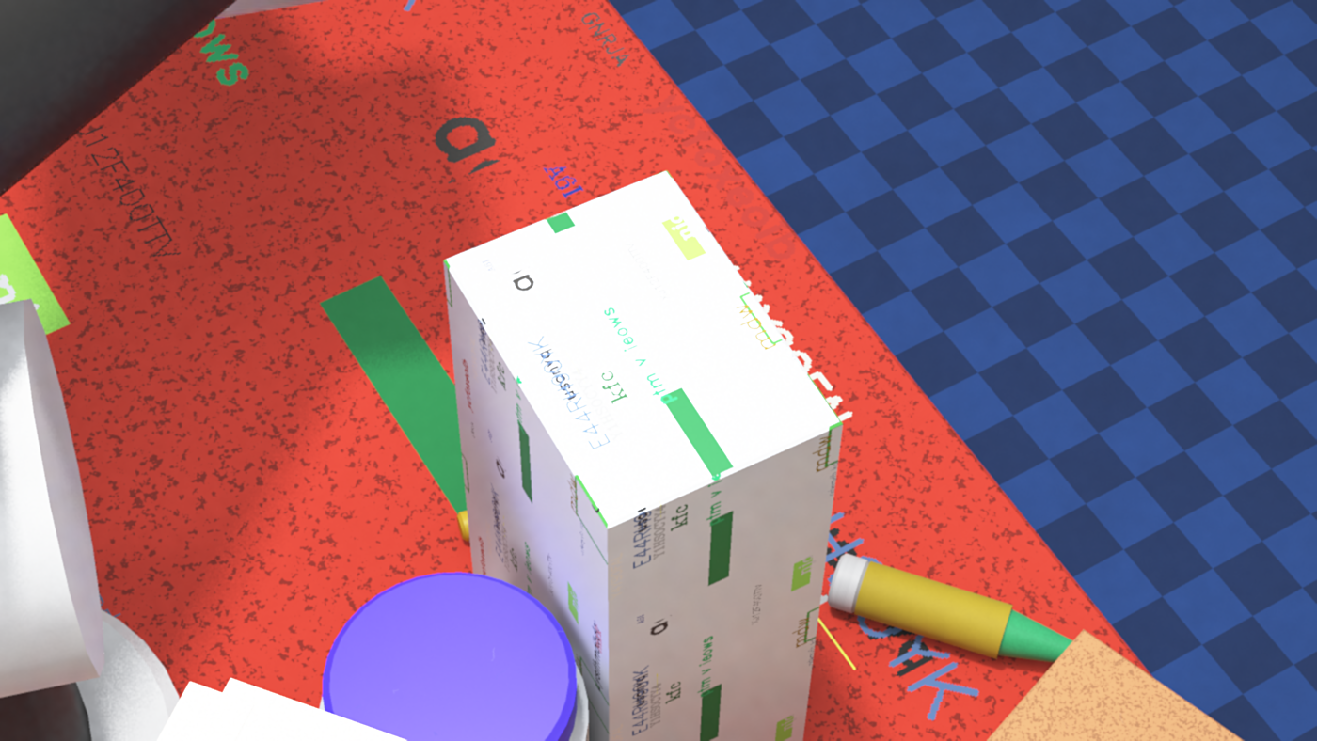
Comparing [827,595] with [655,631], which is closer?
[655,631]

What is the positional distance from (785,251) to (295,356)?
0.165m

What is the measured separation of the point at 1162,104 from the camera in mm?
1774

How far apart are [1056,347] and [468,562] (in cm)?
94.8

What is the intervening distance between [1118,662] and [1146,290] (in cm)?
100.9

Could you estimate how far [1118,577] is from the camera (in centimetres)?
154.8

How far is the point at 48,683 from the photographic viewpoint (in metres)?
0.576

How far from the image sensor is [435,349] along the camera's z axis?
80.6 cm

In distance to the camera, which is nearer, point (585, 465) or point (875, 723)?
point (585, 465)

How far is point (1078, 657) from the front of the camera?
0.699 metres

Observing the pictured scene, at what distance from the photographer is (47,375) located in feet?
1.958

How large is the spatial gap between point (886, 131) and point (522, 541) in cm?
113.9

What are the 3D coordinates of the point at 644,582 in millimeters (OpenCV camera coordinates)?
(-3, 50, 597)

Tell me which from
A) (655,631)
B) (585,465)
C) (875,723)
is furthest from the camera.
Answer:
(875,723)

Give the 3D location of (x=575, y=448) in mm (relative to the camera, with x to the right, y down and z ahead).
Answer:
(-19, 18, 580)

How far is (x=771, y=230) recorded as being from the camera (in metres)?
0.836

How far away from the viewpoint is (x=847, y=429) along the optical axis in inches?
31.10
